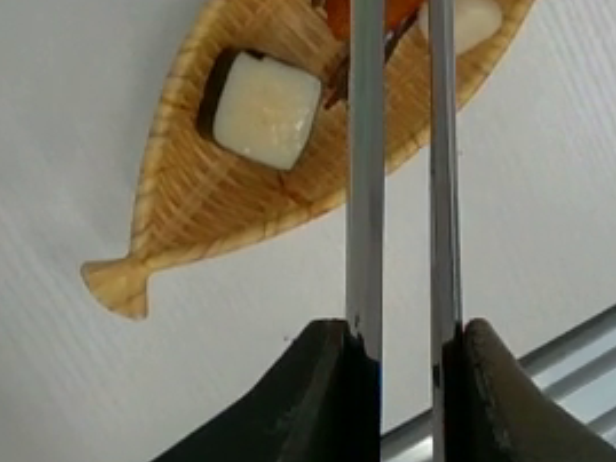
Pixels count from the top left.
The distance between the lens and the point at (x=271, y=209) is 38.3 cm.
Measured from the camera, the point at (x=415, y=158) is 41.3 cm away.
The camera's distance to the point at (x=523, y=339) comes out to 44.0 cm.
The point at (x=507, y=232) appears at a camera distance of 42.6 cm.
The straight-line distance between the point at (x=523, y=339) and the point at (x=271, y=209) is 15.0 cm.
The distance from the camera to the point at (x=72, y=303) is 42.0 cm.
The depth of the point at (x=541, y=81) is 40.9 cm.
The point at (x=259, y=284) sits 42.4 cm from the camera.
